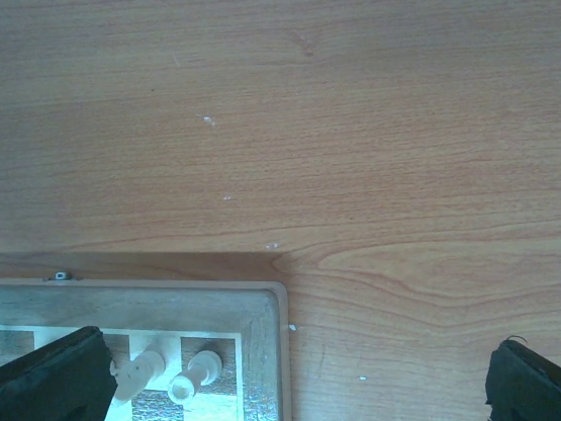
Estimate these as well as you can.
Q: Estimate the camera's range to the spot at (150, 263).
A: 9.6 in
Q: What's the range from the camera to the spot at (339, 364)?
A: 8.6 in
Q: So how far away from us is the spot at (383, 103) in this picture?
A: 8.3 in
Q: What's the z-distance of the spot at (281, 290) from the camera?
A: 8.5 in
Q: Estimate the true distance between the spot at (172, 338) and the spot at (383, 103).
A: 6.7 in
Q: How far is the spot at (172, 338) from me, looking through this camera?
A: 8.4 in
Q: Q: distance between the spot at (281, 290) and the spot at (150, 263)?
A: 3.4 in
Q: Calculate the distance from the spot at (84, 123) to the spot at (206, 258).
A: 4.5 in
